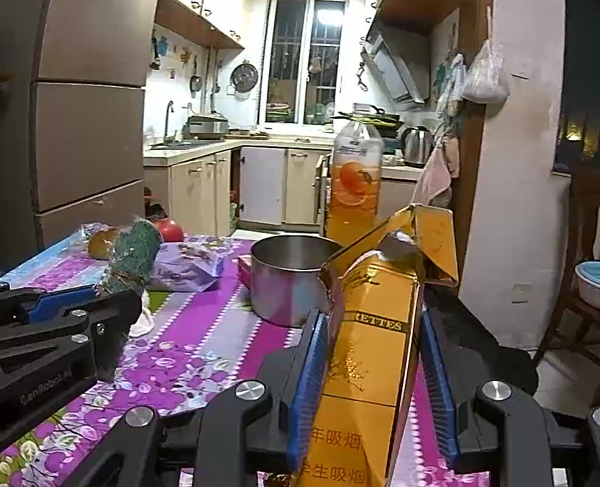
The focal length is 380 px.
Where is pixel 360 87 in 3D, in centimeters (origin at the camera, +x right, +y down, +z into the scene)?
(53.2, -146.6, 328.1)

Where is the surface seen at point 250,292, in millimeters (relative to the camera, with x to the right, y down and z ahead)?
(-74, 71, 548)

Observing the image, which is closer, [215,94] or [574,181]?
[574,181]

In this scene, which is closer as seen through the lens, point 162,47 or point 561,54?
point 561,54

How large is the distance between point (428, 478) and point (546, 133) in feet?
4.933

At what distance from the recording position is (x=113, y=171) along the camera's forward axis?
1162 mm

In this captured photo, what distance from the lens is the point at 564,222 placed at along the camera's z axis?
1.369m

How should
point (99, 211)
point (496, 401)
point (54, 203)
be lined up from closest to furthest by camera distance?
point (496, 401) < point (54, 203) < point (99, 211)

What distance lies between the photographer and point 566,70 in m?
1.210

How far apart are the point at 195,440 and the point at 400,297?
7.2 centimetres

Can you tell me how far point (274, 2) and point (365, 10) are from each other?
0.904 metres

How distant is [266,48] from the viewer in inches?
130.18

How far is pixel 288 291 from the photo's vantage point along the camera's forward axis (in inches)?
19.15

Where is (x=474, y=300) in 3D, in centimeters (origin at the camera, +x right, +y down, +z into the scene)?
(76.8, 26.5, 152.9)

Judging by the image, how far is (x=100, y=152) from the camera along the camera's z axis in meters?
1.069

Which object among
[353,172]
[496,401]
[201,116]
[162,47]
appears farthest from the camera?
[201,116]

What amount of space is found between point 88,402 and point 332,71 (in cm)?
361.1

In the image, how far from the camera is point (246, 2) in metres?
2.926

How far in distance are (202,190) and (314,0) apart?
7.649ft

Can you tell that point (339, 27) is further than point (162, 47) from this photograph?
Yes

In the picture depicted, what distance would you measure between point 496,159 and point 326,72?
99.81 inches

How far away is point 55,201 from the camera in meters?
0.901

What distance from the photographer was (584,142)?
131.3 cm
